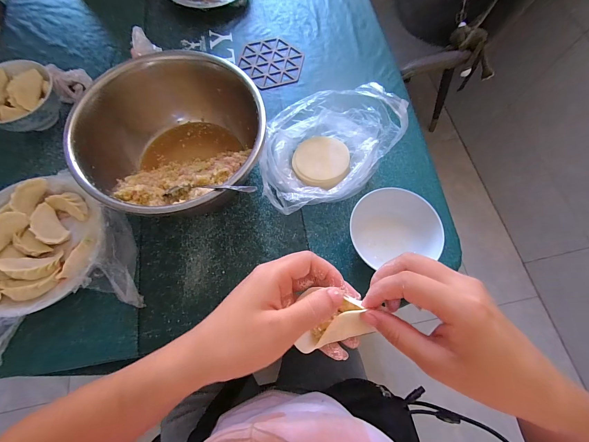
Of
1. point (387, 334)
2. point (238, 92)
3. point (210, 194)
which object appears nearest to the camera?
point (387, 334)

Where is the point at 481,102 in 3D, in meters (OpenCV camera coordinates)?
(0.833, -0.526, 1.210)

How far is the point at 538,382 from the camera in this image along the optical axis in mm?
165

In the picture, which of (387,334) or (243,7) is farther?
(243,7)

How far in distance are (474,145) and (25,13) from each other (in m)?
1.60

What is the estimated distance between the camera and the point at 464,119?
129.6 centimetres

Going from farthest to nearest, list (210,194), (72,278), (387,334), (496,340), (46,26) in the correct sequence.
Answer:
(46,26)
(72,278)
(210,194)
(387,334)
(496,340)

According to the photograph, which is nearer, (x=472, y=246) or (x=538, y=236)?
(x=538, y=236)

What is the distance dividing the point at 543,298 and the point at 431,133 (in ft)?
2.92

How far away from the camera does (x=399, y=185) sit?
45.7cm

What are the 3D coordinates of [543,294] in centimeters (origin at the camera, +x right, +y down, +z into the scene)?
(101.1, 29.6, 110.0)

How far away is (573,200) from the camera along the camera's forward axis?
0.93 metres

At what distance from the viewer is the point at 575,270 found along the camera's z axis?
3.184 feet

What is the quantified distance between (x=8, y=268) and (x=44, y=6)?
0.61 m

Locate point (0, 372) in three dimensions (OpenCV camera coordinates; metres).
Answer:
(-0.365, 0.188, 0.338)

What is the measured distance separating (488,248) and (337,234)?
116.5cm

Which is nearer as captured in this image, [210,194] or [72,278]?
[210,194]

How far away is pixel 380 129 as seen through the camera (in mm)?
426

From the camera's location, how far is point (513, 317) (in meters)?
1.17

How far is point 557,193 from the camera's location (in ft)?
3.21

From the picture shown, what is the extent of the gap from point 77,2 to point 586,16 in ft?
4.51

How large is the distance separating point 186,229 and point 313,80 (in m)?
0.37

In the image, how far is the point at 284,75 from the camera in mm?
536
